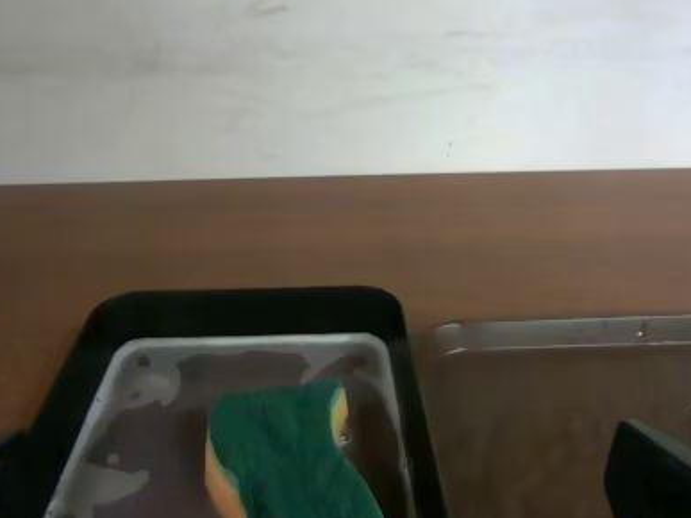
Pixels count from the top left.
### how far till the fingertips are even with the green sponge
10.3 centimetres.

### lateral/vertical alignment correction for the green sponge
Left by 1.4 centimetres, then down by 12.9 centimetres.

